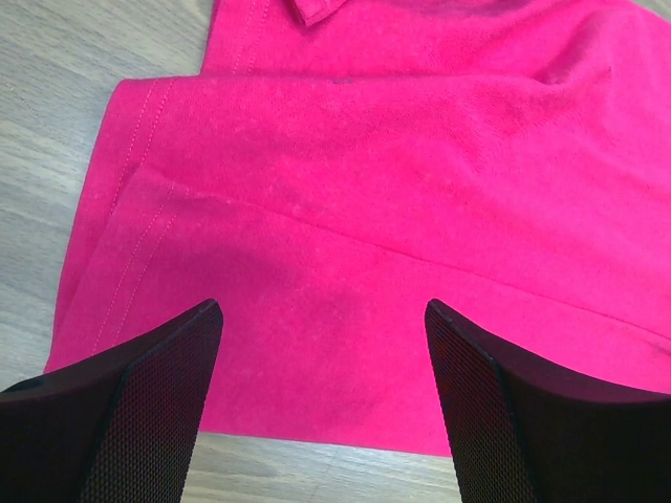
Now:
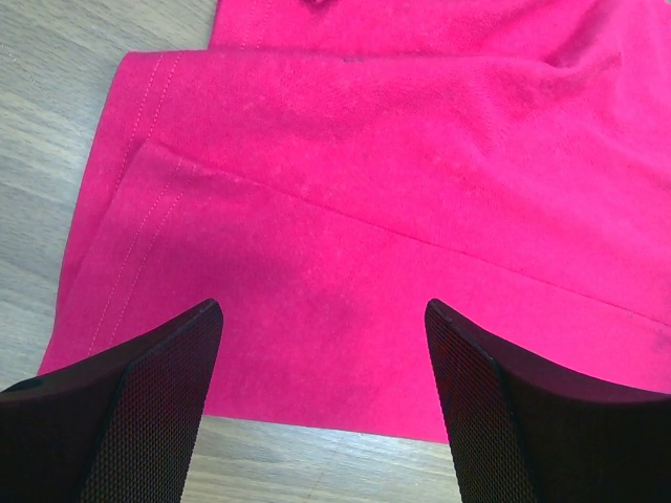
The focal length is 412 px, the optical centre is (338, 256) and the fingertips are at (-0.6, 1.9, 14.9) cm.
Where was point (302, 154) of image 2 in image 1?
[294, 174]
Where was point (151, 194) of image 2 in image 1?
[145, 217]
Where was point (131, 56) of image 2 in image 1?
[125, 83]
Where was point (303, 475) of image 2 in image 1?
[298, 488]
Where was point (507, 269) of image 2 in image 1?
[500, 283]
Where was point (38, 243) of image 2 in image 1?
[35, 266]
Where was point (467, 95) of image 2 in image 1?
[456, 113]
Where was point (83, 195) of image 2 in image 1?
[79, 219]
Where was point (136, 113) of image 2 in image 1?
[130, 139]
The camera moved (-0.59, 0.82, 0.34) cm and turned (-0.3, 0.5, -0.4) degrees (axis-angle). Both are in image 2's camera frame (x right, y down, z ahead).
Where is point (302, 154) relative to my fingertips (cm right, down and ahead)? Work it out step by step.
Same point in image 1: (294, 174)
Lens distortion: small
Corrected for the turn = (294, 174) rotated by (0.3, -0.5, 0.4) degrees = (291, 171)
Parallax in y = 171 - 154 = 17 px
Pixels from centre = 171 - 256 = -85 px
Depth = (focal length · move down - pixels from centre · move ahead) / parallax = (412 · 0.82 - (-85) · 0.34) / 17 = (337.84 - (-28.9)) / 17 = 366.74 / 17 = 21.6 cm
Right of the camera = (x - centre x) · depth / focal length = (302 - 338) · 21.6 / 412 = -1.9 cm
Down from the camera = (y - centre y) · depth / focal length = (154 - 256) · 21.6 / 412 = -5.3 cm
Offset = (right, down, depth) - fingertips = (-1.9, -5.3, 21.6) - (-0.6, 1.9, 14.9) = (-1.3, -7.2, 6.7) cm
Between the fingers? no
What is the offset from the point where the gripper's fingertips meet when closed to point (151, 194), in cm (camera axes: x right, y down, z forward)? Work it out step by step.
Same point in image 1: (145, 217)
Lens distortion: small
Corrected for the turn = (145, 217) rotated by (0.3, -0.5, 0.4) degrees = (141, 213)
Parallax in y = 213 - 194 = 19 px
Pixels from centre = 213 - 256 = -43 px
Depth = (focal length · move down - pixels from centre · move ahead) / parallax = (412 · 0.82 - (-43) · 0.34) / 19 = (337.84 - (-14.62)) / 19 = 352.46 / 19 = 18.6 cm
Right of the camera = (x - centre x) · depth / focal length = (151 - 338) · 18.6 / 412 = -8.4 cm
Down from the camera = (y - centre y) · depth / focal length = (194 - 256) · 18.6 / 412 = -2.8 cm
Offset = (right, down, depth) - fingertips = (-8.4, -2.8, 18.6) - (-0.6, 1.9, 14.9) = (-7.8, -4.7, 3.7) cm
Between the fingers? no
